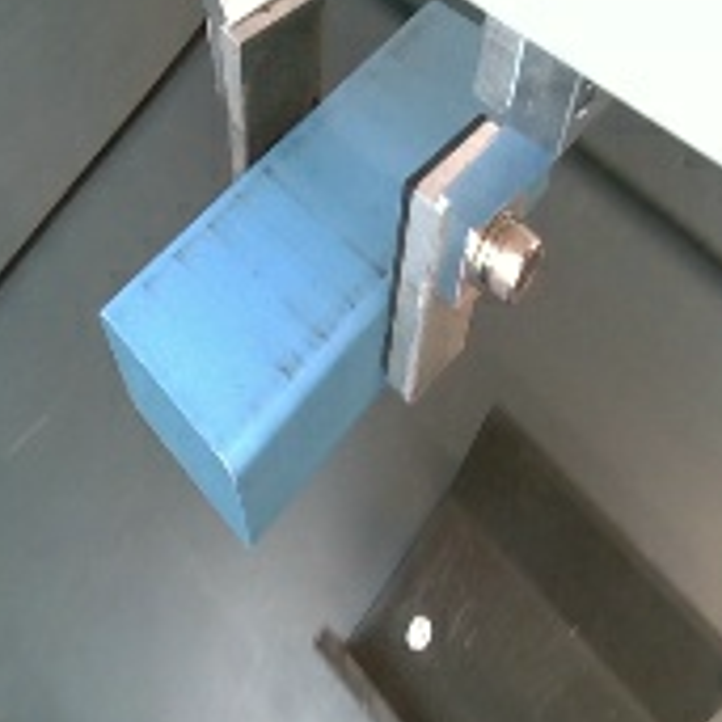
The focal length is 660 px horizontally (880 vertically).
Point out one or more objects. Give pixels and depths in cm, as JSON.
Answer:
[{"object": "fixture", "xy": [559, 681], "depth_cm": 28.0}]

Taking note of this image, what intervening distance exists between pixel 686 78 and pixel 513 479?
0.226m

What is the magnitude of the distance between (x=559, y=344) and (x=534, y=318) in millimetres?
15

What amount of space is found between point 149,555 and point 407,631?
12.9 centimetres

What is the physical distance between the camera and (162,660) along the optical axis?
30.2 centimetres

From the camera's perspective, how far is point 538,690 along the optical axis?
28.0 cm

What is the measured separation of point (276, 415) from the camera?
120 mm

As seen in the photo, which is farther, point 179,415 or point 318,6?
point 318,6

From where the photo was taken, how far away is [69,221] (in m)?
0.377

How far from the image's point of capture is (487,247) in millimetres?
118

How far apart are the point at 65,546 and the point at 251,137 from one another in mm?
241

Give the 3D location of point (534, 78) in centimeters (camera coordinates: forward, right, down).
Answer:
(10.2, 2.5, -3.1)

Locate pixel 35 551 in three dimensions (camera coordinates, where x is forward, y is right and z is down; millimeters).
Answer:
(322, -167, 73)

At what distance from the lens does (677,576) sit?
0.296 metres

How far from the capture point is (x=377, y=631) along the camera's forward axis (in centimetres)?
29.2

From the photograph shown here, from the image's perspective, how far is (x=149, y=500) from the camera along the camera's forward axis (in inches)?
12.80

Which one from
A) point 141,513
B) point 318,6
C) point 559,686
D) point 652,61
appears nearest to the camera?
point 652,61

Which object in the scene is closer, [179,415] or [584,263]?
[179,415]
